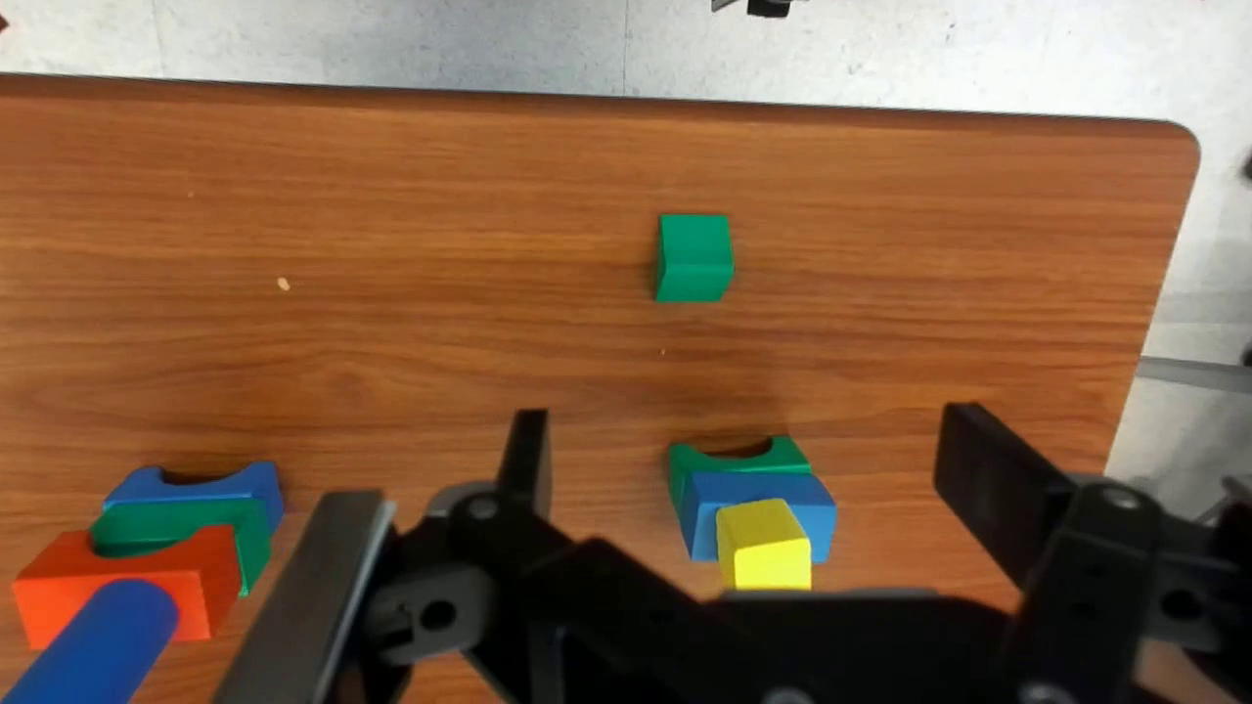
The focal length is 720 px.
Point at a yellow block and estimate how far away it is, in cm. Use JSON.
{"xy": [765, 547], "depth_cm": 27.7}
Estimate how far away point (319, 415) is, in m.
0.334
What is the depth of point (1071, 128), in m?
0.329
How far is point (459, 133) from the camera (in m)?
0.298
